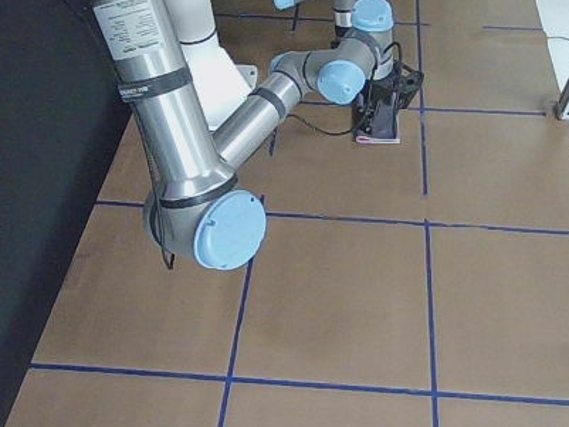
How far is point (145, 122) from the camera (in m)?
0.68
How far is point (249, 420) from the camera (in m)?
0.98
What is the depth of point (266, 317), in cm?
109.9
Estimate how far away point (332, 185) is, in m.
1.30
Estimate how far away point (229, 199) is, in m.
0.71
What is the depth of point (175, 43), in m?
0.65
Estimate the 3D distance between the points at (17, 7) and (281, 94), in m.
0.56
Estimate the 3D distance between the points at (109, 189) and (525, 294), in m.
1.01
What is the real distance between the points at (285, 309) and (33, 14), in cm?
80.9
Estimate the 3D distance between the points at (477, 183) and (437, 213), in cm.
14.4
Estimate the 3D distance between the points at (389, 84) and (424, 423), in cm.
66.7
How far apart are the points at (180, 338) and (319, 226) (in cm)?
39.8
